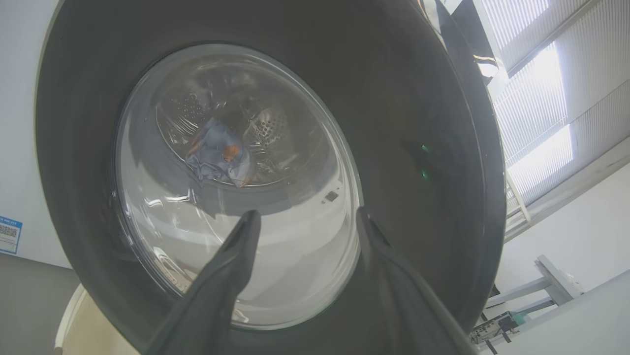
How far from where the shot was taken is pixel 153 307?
0.247 metres

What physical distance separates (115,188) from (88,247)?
65 millimetres

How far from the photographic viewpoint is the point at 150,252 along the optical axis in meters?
0.265

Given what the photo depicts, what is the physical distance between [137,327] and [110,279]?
0.184 ft

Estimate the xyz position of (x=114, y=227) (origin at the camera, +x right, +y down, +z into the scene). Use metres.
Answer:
(-0.215, 0.040, 0.250)

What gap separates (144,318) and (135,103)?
0.705 ft

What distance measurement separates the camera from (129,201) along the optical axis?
0.855ft

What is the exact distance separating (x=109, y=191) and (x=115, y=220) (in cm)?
3.2

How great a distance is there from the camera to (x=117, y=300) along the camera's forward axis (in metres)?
0.237

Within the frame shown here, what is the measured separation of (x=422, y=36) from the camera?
0.136 meters

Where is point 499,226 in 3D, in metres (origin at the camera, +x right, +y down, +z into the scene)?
(0.120, 0.024, 0.155)

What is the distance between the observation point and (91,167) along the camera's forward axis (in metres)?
0.231

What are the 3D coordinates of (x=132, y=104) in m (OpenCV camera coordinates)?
(-0.178, -0.083, 0.227)

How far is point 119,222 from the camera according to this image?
254mm

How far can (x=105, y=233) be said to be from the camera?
0.244 m

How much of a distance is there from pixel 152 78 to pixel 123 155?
0.294 ft

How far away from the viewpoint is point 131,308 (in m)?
0.238
